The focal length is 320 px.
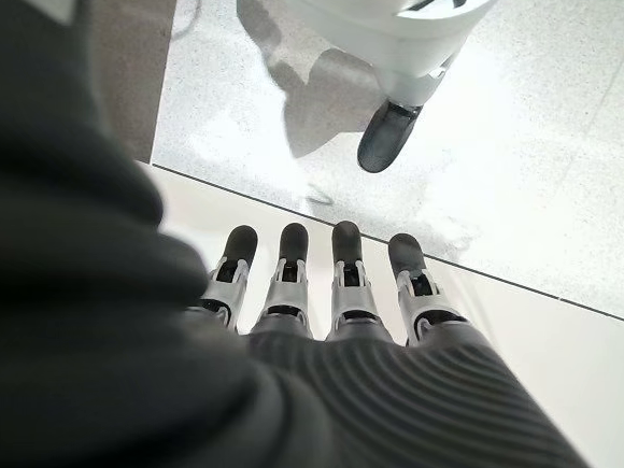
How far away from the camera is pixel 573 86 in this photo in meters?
0.480

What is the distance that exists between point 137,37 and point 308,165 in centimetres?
35.8

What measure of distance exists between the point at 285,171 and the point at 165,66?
0.268 meters

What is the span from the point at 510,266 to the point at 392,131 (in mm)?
296

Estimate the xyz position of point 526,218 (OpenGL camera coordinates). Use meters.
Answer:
(0.337, 0.024, -0.525)

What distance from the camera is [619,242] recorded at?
0.511 metres

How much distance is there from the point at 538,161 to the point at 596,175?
84 mm

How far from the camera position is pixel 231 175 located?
572mm

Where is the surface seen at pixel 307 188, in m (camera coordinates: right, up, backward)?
(-0.009, 0.080, -0.559)

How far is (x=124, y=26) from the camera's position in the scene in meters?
0.533

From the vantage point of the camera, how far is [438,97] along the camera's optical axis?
1.674 feet

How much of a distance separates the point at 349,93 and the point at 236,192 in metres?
0.250

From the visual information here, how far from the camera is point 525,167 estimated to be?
0.510 meters

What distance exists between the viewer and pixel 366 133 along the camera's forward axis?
1.702ft

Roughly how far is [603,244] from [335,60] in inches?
19.78

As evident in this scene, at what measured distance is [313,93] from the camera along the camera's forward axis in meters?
0.521

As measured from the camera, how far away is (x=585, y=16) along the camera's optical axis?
46.7cm

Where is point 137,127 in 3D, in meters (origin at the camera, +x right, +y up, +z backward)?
(-0.314, 0.192, -0.567)
